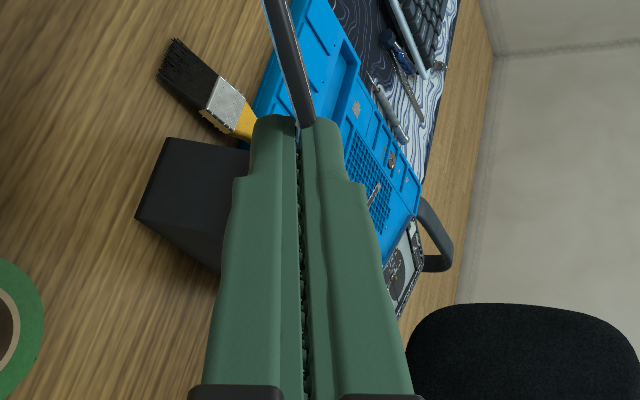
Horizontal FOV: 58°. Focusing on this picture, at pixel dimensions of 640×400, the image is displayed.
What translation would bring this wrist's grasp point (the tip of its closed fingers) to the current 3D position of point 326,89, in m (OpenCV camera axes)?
(0.012, -0.073, 0.306)

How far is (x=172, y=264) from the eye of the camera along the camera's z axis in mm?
342

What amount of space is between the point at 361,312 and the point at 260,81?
1.128 feet

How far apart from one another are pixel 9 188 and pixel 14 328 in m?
0.061

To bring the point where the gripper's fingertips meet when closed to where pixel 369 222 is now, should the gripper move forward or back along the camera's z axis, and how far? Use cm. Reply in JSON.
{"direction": "back", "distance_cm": 5.0}

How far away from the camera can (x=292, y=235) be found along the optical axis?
11.2cm

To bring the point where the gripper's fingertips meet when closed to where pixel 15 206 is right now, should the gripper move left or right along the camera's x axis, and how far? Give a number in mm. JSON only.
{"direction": "left", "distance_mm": 127}

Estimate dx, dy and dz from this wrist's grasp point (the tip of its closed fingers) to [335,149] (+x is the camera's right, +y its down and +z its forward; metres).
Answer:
(0.011, 0.004, -0.021)

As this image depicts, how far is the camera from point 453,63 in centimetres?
343.6

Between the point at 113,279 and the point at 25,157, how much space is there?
7.9cm

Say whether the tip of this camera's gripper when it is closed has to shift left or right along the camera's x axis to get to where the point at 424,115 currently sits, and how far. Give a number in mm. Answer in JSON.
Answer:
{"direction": "right", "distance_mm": 137}

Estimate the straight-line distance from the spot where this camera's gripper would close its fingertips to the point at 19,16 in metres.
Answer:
0.167

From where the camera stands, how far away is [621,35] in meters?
3.880

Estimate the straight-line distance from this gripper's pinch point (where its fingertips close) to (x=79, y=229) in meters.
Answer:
0.165

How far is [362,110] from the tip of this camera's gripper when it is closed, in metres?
0.401

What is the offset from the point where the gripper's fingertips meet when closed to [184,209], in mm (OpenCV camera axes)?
(-66, 22, 146)

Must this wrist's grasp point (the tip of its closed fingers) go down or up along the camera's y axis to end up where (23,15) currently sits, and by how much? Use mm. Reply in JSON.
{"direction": "up", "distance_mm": 65}

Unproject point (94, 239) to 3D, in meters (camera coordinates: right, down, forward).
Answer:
(-0.114, 0.020, 0.293)

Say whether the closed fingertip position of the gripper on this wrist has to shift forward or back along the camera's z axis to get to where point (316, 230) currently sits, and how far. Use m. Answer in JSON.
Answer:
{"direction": "back", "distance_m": 0.053}

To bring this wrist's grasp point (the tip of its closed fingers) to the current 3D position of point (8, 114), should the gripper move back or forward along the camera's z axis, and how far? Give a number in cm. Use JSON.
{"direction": "forward", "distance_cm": 8.5}
